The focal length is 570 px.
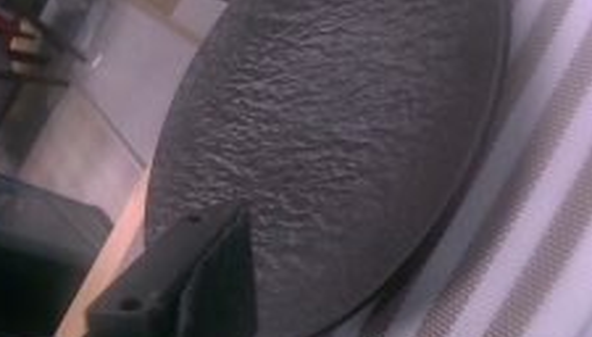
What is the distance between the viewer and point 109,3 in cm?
321.6

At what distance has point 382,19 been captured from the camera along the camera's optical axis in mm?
247

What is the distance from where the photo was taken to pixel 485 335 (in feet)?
0.536

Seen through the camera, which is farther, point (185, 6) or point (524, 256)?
point (185, 6)

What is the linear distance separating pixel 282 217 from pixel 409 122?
7.0cm

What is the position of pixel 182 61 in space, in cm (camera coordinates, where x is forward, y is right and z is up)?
(224.2, -40.0, 38.4)

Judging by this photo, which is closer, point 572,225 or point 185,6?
point 572,225

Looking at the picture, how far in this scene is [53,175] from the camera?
2.831m

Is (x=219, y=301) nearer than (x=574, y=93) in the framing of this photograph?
Yes

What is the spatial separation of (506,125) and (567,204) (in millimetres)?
39

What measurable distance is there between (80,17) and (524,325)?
365.6 cm

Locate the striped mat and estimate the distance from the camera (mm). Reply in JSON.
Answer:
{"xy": [572, 214], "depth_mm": 159}

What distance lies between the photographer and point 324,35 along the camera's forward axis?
0.905ft

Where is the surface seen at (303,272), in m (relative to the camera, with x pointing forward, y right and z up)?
(0.216, 0.003, -0.039)

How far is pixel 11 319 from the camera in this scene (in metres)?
1.224

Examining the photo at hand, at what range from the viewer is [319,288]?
20.2 cm

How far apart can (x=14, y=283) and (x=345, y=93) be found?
121.9cm

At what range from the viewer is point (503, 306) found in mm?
163
